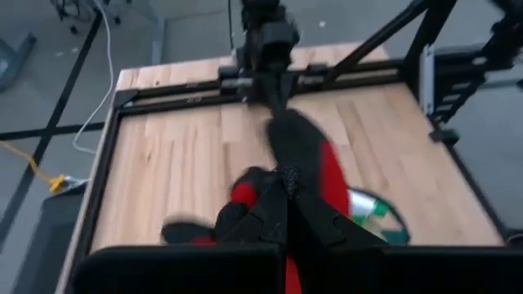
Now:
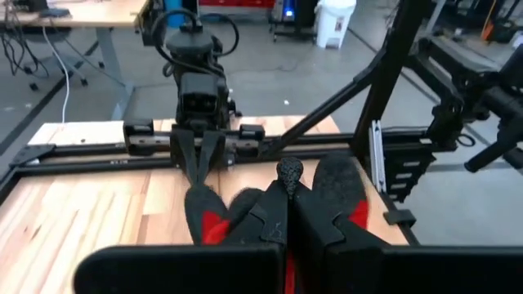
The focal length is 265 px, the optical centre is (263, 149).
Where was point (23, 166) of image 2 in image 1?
[122, 108]
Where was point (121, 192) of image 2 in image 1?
[201, 125]
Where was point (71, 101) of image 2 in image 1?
[113, 42]
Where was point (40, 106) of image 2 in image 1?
[85, 49]
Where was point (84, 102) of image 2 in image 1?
[124, 41]
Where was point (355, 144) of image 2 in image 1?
[404, 69]
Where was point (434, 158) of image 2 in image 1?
[484, 80]
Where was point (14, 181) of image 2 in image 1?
[119, 120]
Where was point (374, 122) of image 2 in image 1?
[427, 46]
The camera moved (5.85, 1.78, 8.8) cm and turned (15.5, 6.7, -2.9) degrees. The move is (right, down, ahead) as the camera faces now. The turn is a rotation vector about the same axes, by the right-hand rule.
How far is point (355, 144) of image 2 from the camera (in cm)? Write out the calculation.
Match in image 1: (404, 69)
Lens distortion: small
Without the rotation = (404, 69) rotated by (-15.5, -6.7, 2.9) degrees = (364, 151)
Disparity in x = 364 - 355 = 9 px, too small to triangulate
Depth ≈ 63.4 cm
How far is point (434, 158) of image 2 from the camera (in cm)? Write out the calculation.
Match in image 1: (484, 80)
Lens distortion: small
Without the rotation = (484, 80) rotated by (-15.5, -6.7, 2.9) degrees = (432, 165)
Disparity in y = 165 - 158 = 7 px, too small to triangulate
Depth ≈ 67.9 cm
